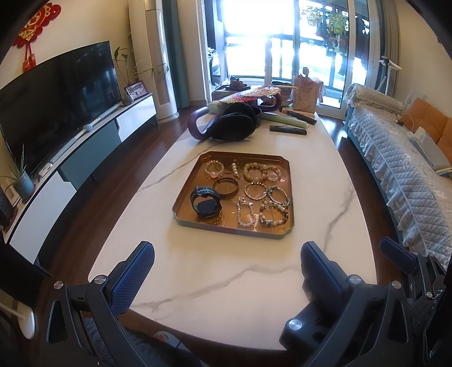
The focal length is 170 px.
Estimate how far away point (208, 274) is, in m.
0.274
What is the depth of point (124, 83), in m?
1.190
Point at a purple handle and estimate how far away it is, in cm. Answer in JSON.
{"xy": [193, 126], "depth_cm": 52.4}
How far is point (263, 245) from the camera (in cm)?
30.7
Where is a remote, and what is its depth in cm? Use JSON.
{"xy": [288, 129], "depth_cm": 60.9}
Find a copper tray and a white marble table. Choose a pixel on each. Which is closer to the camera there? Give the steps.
Copper tray: pixel (184, 197), depth ≈ 40.1 cm
White marble table: pixel (226, 268), depth ≈ 28.0 cm
Comparison: 28.0 < 40.1
Answer: white marble table
